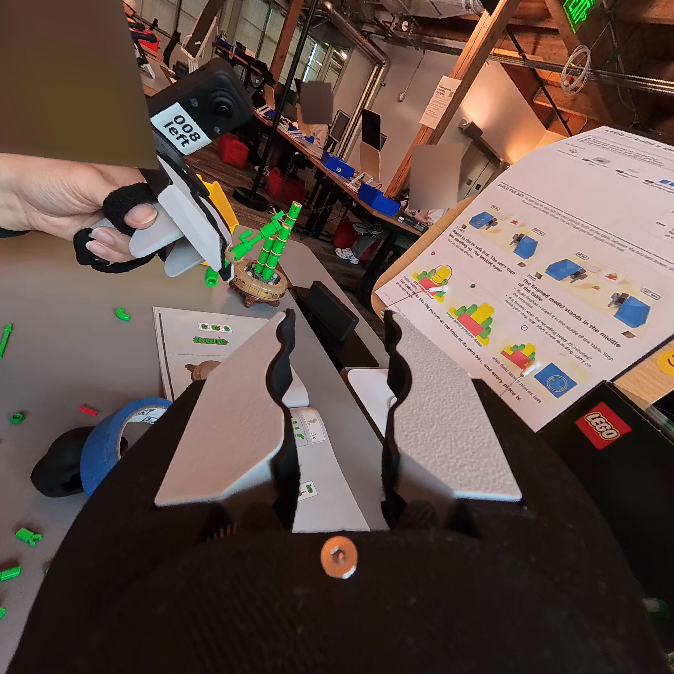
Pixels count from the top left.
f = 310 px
<question>Report the depth value at point (368,201). In centimeters, please.</question>
<answer>231.0 centimeters</answer>
<question>How far does the camera sit from point (233,190) (centimeters)?</question>
<answer>330.7 centimeters</answer>
<question>what is distance of point (256,468) to the camera
In centimeters, please.</question>
<answer>6.8 centimeters</answer>
<question>what depth is point (69,521) at
In centimeters, please.</question>
<answer>23.6 centimeters</answer>
<question>Does point (575,152) sit beyond the 90 centimeters mark from the camera? (yes/no)</question>
<answer>No</answer>
<question>Which of point (536,339) and point (521,216) is the camera farther from?</question>
<answer>Point (521,216)</answer>
<question>Give me the direct distance from point (521,216) to point (575,152). In centimeters, please.</question>
<answer>12.2 centimeters</answer>
